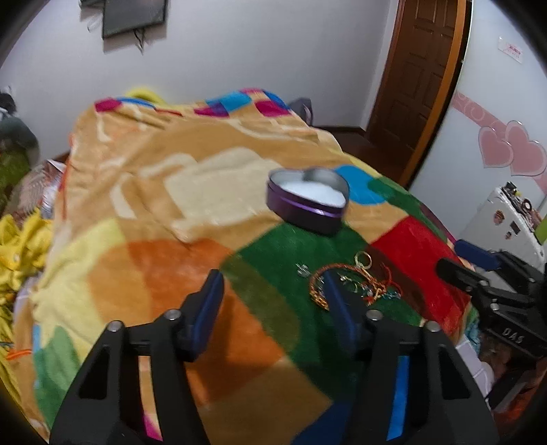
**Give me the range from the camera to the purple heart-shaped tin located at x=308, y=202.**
21.0 cm

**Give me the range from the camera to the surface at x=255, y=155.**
33.2 cm

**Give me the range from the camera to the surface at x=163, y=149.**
29.7 cm

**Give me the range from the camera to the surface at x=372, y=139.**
191.6 cm

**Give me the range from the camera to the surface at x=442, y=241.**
23.9 cm

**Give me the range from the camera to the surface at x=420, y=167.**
99.0 cm

